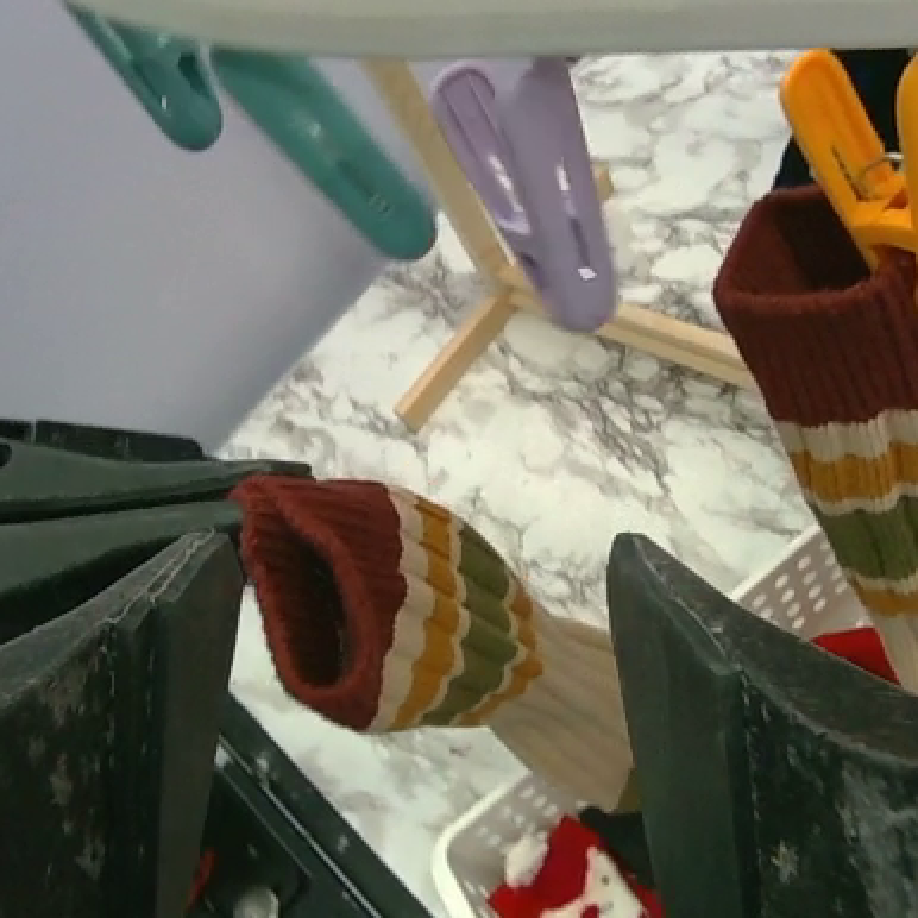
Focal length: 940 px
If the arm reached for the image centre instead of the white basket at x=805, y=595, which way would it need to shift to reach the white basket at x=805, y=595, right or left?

right

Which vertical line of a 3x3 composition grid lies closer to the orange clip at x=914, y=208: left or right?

right

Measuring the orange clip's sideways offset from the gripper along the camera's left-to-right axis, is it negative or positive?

positive

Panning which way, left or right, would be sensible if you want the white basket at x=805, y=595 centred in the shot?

right

